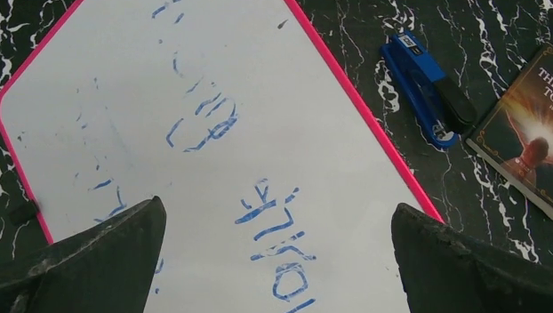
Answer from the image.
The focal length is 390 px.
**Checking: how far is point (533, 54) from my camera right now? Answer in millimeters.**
Somewhere near 534 mm.

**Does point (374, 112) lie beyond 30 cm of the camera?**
Yes

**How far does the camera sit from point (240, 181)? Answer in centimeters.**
About 26.3 cm.

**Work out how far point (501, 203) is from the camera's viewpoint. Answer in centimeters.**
Looks like 46.4 cm.

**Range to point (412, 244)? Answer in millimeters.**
It's about 122 mm away.

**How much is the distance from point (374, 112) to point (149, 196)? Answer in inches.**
I'd say 11.6 in.

